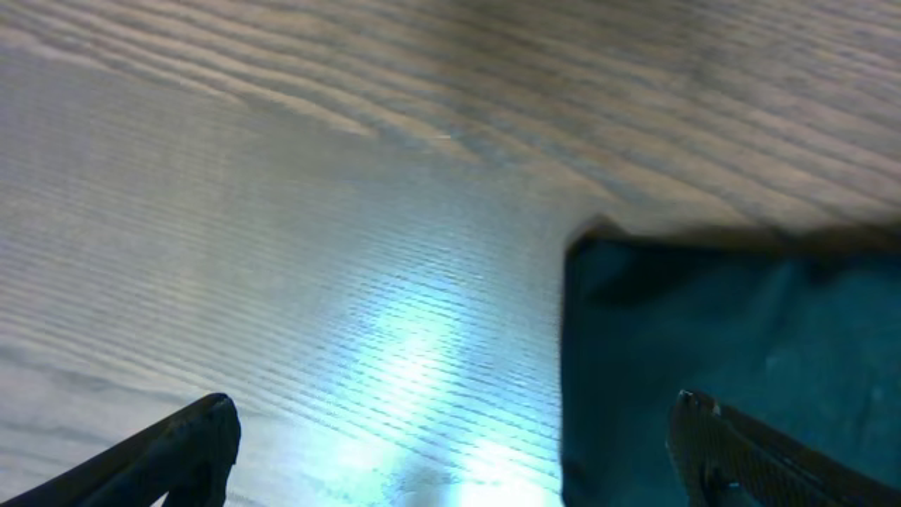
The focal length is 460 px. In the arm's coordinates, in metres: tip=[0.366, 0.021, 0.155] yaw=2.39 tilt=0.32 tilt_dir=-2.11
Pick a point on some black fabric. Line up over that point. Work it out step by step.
Black fabric: pixel (762, 330)
Going straight down, the gripper lands at: (473, 271)
Offset right in the image ≈ 0.159 m
Offset up in the image ≈ -0.028 m
Image right, in the arm's axes = (cos(yaw), sin(yaw)) = (cos(2.39), sin(2.39)) = (-0.731, 0.683)
Image up, in the arm's axes = (-sin(yaw), cos(yaw)) = (-0.683, -0.731)
Move = offset right × image right + offset up × image up = 0.159 × (-0.731, 0.683) + (-0.028) × (-0.683, -0.731) = (-0.097, 0.129) m
New position = tip + move = (0.366, 0.021) + (-0.097, 0.129) = (0.269, 0.150) m
Distance to move = √((-0.097)² + 0.129²) = 0.161 m
Already lined up (within 0.02 m)? 0.161 ≥ 0.02, so no
